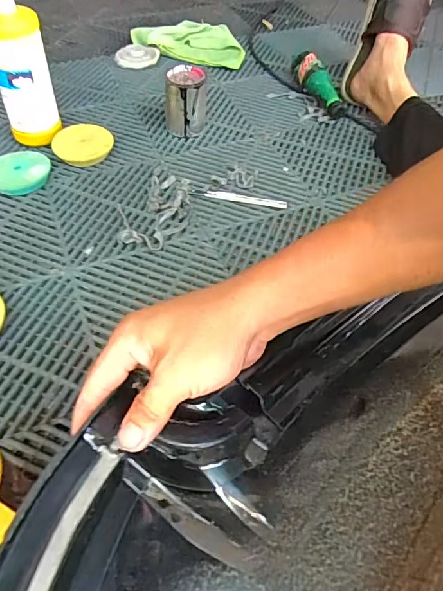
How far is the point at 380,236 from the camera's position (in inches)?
10.72

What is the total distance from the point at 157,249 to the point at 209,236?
0.268ft

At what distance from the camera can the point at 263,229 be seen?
674 millimetres

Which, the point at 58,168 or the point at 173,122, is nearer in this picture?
the point at 58,168

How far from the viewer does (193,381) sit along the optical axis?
0.859ft

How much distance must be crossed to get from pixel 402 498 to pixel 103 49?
1.027 meters

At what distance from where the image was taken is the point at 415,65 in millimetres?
991

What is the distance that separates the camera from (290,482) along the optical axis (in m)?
0.323

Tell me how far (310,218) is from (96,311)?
354 mm

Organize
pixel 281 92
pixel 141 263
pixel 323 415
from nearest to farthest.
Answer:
1. pixel 323 415
2. pixel 141 263
3. pixel 281 92

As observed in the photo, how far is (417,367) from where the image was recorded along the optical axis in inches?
15.29

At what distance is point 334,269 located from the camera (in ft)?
0.894

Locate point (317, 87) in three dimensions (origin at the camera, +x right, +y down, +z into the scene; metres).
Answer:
(0.189, -0.409, 0.842)

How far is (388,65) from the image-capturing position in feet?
2.484

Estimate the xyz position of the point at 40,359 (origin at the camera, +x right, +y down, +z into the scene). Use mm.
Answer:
(-212, 74, 520)

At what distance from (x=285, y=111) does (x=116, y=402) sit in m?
0.724

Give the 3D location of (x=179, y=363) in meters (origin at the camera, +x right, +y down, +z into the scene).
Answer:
(-0.025, 0.038, 0.259)

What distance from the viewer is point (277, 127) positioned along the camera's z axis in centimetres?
82.1

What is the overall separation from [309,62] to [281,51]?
6.49 inches

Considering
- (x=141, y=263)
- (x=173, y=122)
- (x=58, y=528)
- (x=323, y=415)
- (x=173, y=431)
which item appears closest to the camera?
(x=58, y=528)

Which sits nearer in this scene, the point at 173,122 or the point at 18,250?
the point at 18,250

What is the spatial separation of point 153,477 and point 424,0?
90.5cm

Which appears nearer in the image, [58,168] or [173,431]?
[173,431]
